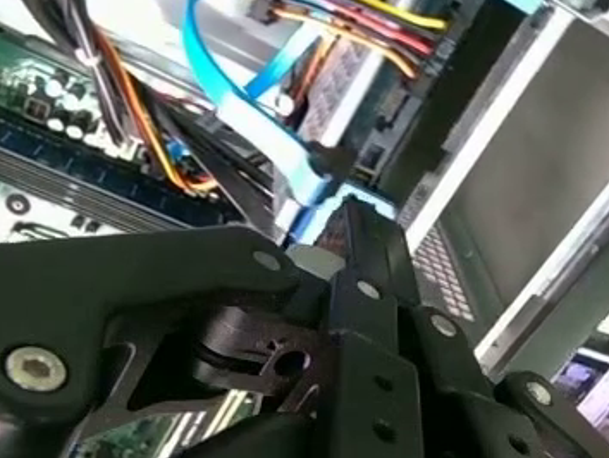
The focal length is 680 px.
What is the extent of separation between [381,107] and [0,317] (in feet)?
0.481

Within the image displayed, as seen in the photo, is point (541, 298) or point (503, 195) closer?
point (541, 298)

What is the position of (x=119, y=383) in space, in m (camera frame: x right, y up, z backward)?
(-0.027, -0.023, -0.100)

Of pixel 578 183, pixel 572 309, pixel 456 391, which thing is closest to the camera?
pixel 456 391

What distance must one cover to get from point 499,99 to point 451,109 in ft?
0.045

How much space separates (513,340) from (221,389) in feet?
0.439

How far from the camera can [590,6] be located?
18.6 cm

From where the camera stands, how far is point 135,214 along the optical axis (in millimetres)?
345

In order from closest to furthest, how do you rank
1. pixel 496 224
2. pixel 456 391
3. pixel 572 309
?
pixel 456 391
pixel 572 309
pixel 496 224

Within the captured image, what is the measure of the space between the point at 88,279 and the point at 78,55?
8.00 inches

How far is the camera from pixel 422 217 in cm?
21.8

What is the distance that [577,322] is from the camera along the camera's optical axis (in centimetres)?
21.4

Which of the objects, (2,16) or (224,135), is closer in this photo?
(224,135)

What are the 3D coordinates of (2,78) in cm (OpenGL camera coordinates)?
(-14.3, 7.1, -33.0)

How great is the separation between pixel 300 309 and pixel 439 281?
0.169 metres

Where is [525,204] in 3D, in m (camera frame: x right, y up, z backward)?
(0.092, 0.010, -0.283)

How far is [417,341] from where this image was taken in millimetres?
120

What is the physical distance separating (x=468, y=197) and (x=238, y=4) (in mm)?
144

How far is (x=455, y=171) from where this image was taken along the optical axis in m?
0.210

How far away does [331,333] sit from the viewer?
0.354 feet

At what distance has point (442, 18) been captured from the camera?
0.620ft

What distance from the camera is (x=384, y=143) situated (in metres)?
0.207

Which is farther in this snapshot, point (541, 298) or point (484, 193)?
point (484, 193)
